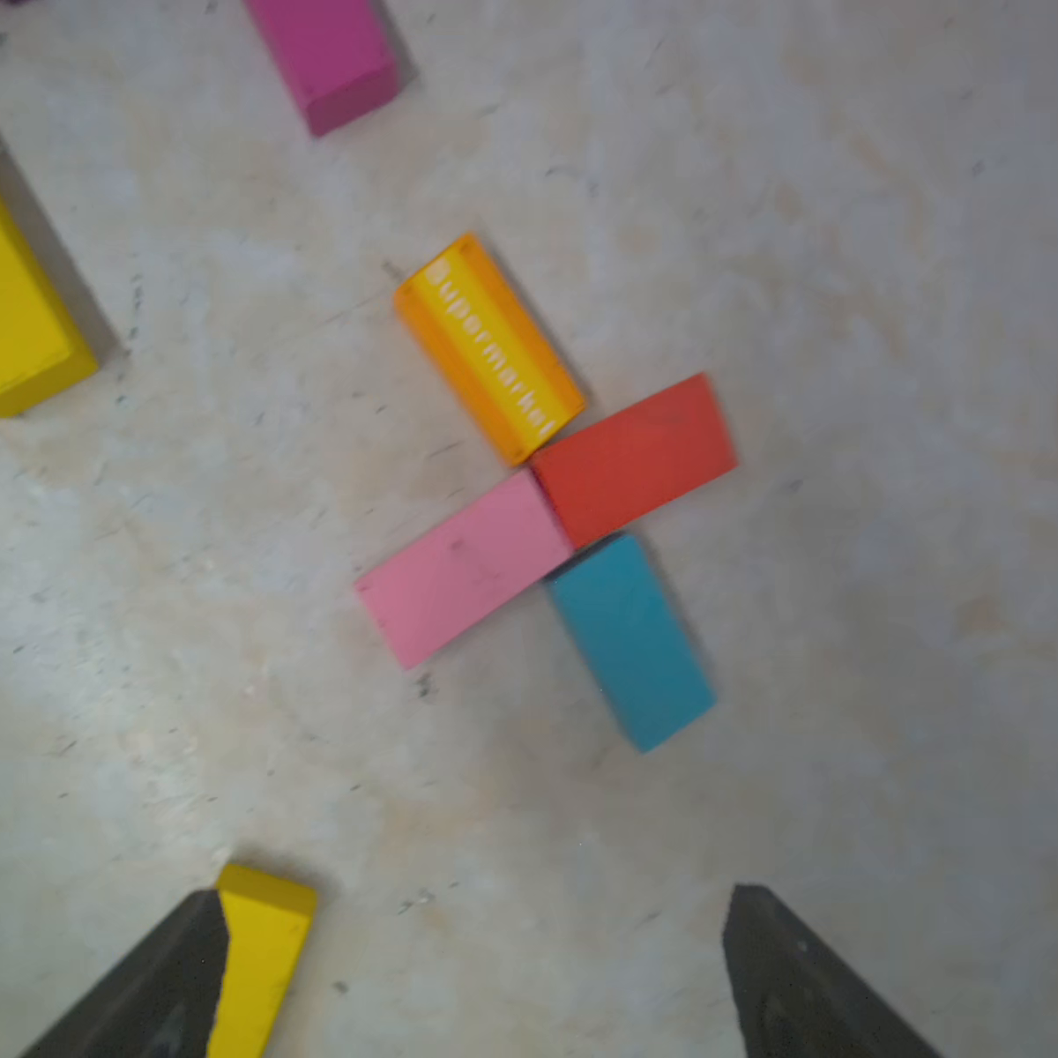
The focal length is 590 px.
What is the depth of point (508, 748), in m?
0.19
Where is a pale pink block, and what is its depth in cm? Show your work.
Position in the image: (463, 569)
Edge pixels: (379, 628), (552, 511)
Size in the image = sqrt((552 - 379)^2 + (628 - 511)^2) = 209 px
Real size ≈ 5.9 cm
Depth = focal length * real size / size in the image = 590 * 5.9 / 209 = 16.7 cm
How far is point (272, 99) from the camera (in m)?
0.17
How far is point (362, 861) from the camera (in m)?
0.18
